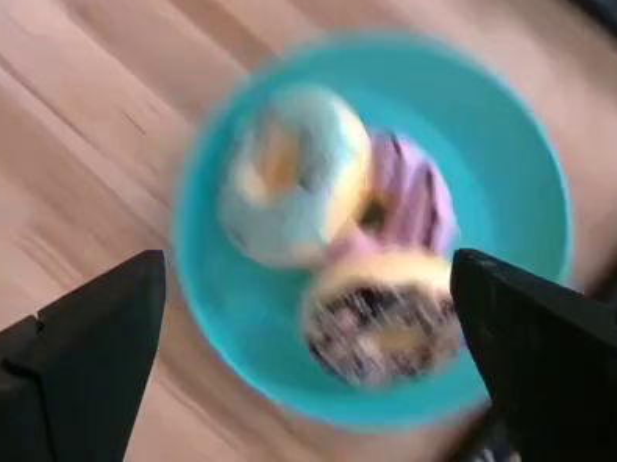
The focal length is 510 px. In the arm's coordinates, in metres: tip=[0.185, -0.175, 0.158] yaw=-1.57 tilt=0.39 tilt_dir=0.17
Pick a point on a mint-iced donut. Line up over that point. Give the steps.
Mint-iced donut: at (292, 195)
Spot straight below the gripper: (310, 233)
Error right in the image ≈ -0.008 m
Error up in the image ≈ 0.016 m
Image right, in the arm's axes = (cos(yaw), sin(yaw)) = (cos(-1.57), sin(-1.57)) = (0.001, -1.000)
Image up, in the arm's axes = (-sin(yaw), cos(yaw)) = (1.000, 0.001)
Move = error right × image right + error up × image up = -0.008 × (0.001, -1.000) + 0.016 × (1.000, 0.001) = (0.016, 0.008) m
New position = tip + move = (0.185, -0.175) + (0.016, 0.008) = (0.201, -0.167) m
Length of the move = √(0.016² + 0.008²) = 0.018 m
Lined up before moving (within 0.02 m)? 0.018 < 0.02, so yes
